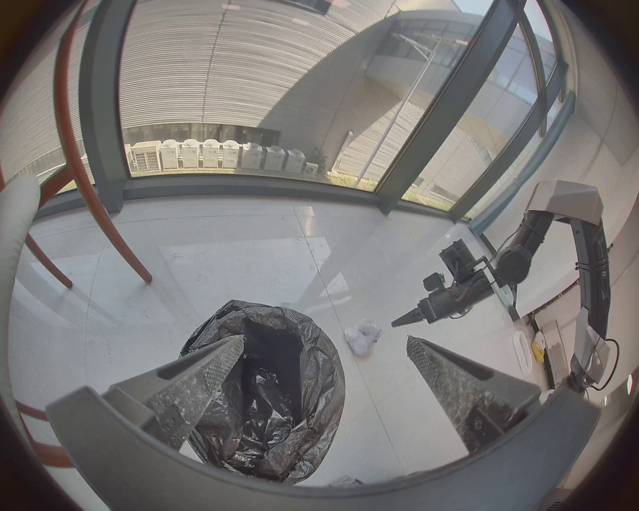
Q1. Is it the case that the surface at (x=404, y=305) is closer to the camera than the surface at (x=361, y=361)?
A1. No.

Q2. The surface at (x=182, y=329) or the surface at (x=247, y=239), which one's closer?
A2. That's the surface at (x=182, y=329).

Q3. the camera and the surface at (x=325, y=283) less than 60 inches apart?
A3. Yes.

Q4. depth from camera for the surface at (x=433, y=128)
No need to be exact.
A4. Around 25 inches.

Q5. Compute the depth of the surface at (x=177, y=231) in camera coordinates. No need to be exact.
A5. Close to 20 inches.

